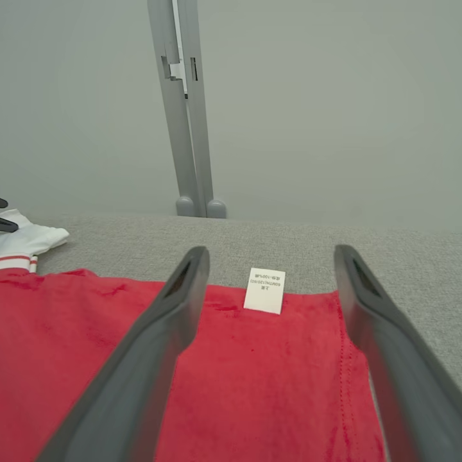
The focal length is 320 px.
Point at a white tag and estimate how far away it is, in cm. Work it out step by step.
Location: (264, 290)
Edges: (247, 287), (283, 293)
Size in pixels = sqrt((283 - 247)^2 + (293 - 287)^2) = 36 px
Physical size: about 2.7 cm
Depth = focal length * physical size / size in pixels = 320 * 2.7 / 36 = 24.0 cm
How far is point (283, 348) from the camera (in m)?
0.196
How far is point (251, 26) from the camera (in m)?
0.489
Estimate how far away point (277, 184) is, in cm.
62.7
